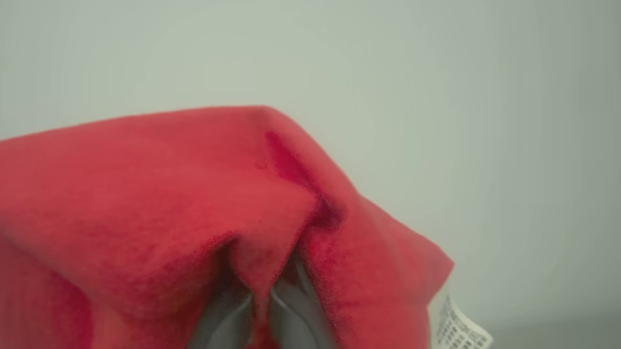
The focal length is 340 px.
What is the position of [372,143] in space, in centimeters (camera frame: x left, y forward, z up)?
(-11.0, 66.7, 5.7)

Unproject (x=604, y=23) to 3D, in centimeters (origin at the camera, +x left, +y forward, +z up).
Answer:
(-51.5, 68.9, 26.4)

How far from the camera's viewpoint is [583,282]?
30.71 inches

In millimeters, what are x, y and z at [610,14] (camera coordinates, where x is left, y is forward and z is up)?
(-525, 689, 279)

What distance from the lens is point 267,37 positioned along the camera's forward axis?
24.30 inches

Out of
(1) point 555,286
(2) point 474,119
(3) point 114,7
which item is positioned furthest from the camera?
(1) point 555,286

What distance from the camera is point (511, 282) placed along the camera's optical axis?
753 millimetres

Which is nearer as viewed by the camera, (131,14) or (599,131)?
(131,14)

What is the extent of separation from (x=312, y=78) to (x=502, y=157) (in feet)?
1.265

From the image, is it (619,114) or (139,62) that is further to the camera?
(619,114)

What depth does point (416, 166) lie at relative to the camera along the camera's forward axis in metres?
0.685

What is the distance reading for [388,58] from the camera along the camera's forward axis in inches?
25.44

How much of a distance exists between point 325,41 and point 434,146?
10.87 inches

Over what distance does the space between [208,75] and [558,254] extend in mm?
789

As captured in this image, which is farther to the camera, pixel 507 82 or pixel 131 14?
pixel 507 82

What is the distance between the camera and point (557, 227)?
29.44 inches

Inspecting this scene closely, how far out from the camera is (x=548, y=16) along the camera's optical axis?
0.669 m

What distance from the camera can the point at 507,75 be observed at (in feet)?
2.228

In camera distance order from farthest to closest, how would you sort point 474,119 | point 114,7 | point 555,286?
point 555,286 > point 474,119 > point 114,7

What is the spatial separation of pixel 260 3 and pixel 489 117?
0.458 meters

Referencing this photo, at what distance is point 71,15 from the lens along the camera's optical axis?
562 mm

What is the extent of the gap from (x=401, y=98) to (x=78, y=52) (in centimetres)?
58.4

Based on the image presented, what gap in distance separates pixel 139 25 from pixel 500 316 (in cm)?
91.2
